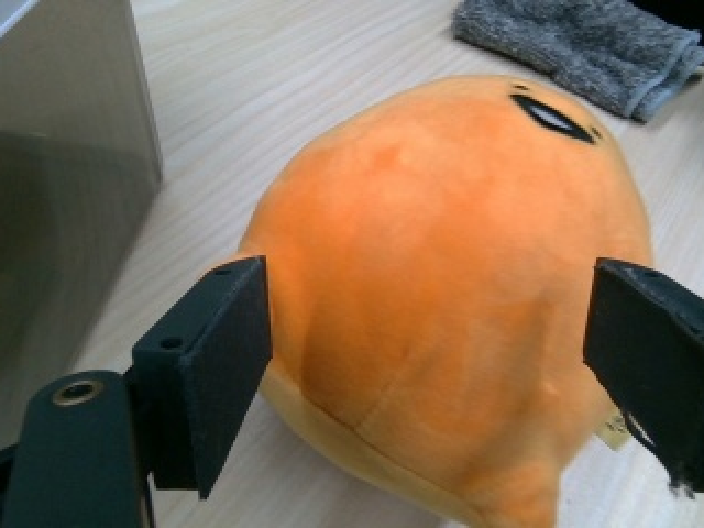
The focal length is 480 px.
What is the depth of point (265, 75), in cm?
29.4
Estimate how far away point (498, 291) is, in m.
0.111
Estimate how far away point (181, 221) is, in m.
0.226
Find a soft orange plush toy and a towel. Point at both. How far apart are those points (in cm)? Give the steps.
Soft orange plush toy: pixel (438, 218), depth ~ 11.3 cm
Towel: pixel (608, 49), depth ~ 32.0 cm
Difference across the image ~ 19.1 cm
Depth difference = 32.0 - 11.3 = 20.7 cm
Distance = sqrt(difference across the image**2 + depth difference**2) = sqrt(19.1**2 + 20.7**2) = 28.2 cm
